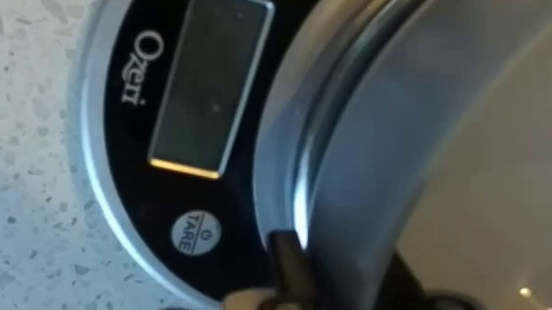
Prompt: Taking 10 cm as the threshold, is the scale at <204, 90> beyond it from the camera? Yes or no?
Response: Yes.

